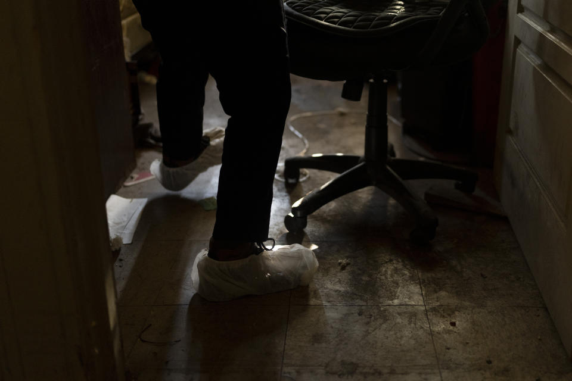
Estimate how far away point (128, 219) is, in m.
1.642
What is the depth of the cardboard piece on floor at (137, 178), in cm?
190.1
